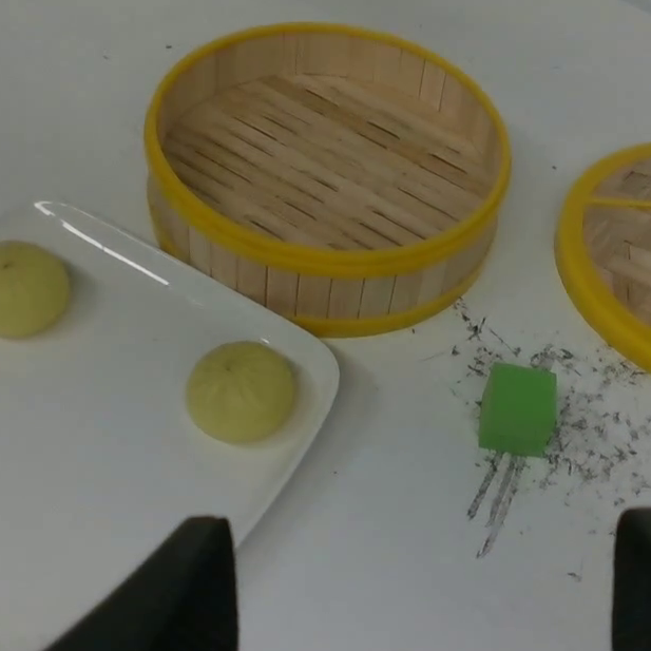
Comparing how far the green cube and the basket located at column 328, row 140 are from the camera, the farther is the basket.
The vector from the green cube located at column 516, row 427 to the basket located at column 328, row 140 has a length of 24.2 cm.
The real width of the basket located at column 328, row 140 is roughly 22.4 cm.
